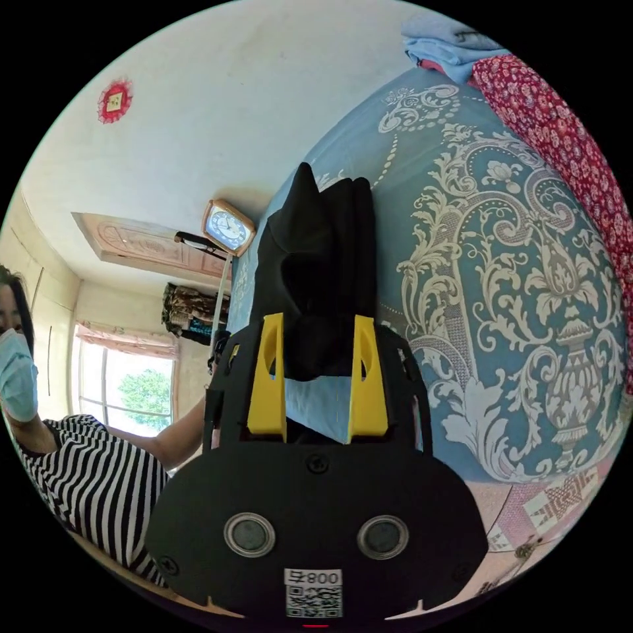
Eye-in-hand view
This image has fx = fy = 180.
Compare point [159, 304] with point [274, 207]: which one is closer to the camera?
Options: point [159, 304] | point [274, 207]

point [274, 207]

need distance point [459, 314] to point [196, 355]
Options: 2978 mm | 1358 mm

2978 mm

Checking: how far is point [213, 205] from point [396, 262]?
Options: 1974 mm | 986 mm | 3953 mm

986 mm

